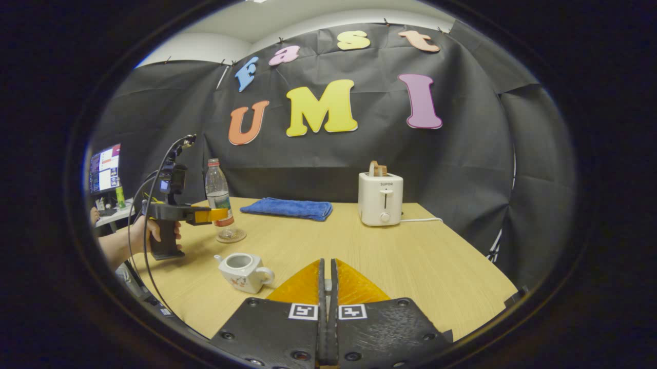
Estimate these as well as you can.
Seen from the camera, of the white toaster at (x=381, y=198) and the white teapot at (x=242, y=269) the further one is the white toaster.
Measured from the camera, the farther of the wooden table at (x=410, y=255) and the folded blue cloth at (x=288, y=207) is the folded blue cloth.
The coaster at (x=233, y=238) lies at roughly 37.3 centimeters from the camera.
Measured point to point, the coaster at (x=233, y=238) and the white teapot at (x=242, y=269) are 24.0 centimeters apart.
